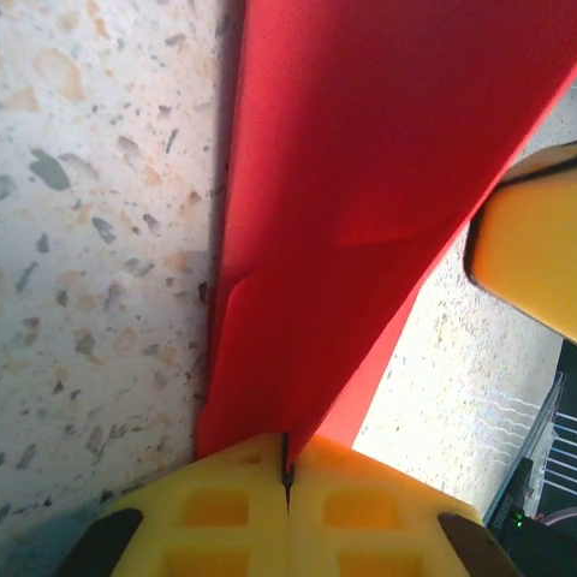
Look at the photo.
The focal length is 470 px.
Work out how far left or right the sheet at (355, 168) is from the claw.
Right: 10 millimetres.
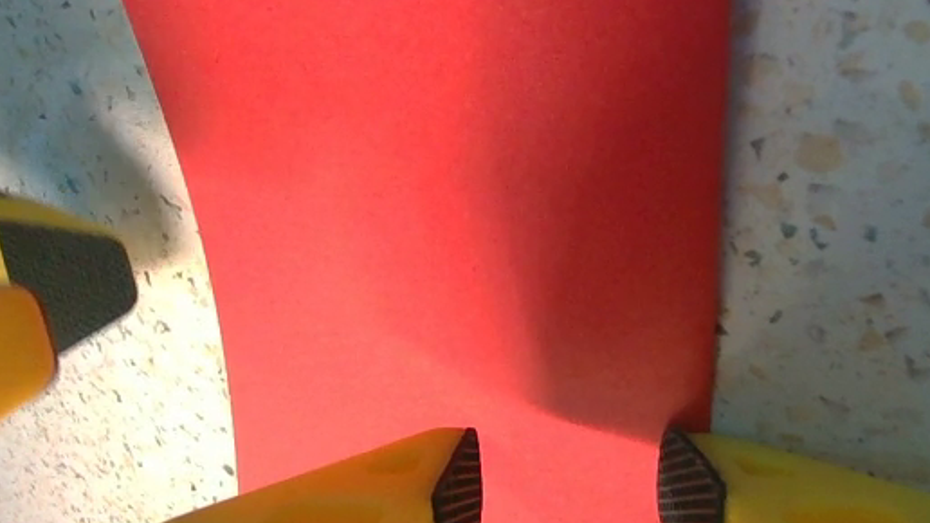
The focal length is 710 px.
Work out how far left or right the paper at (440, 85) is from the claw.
Left: 18 millimetres.
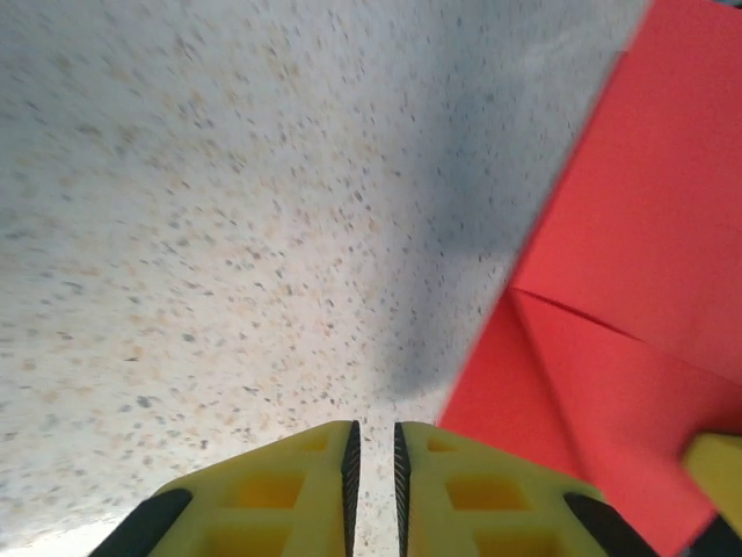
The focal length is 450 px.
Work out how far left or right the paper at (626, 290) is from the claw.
Right: 84 millimetres.
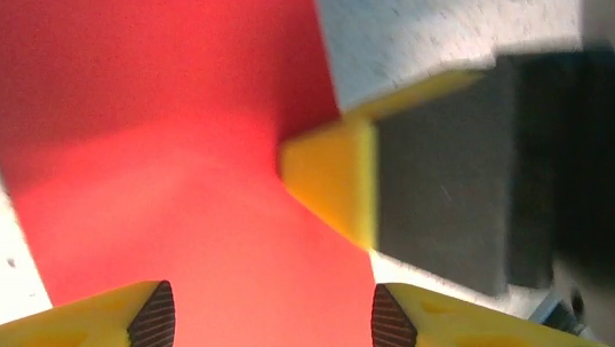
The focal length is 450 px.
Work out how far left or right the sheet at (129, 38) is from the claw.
Left: 41 millimetres.
